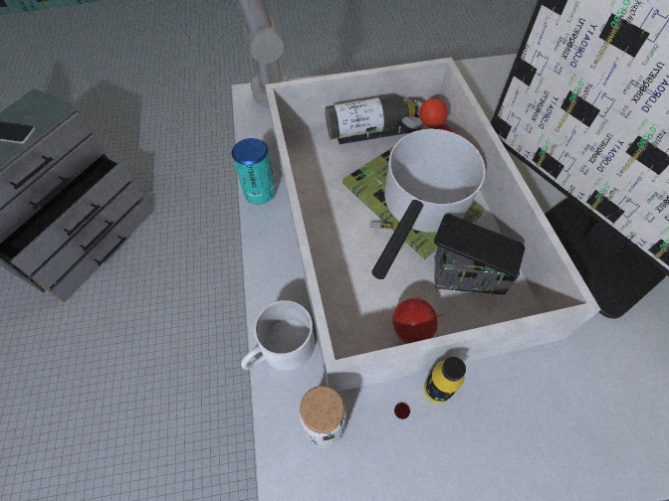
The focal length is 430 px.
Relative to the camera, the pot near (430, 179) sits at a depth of 86.1 centimeters.
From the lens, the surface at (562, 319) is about 61.2 centimeters away.
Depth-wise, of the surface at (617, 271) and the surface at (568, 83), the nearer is the surface at (568, 83).
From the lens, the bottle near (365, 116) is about 83.9 centimeters away.
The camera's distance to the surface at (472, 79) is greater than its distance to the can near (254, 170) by 28.7 centimeters.
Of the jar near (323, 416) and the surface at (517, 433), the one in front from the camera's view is the jar near (323, 416).
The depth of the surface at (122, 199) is 172.4 centimeters.
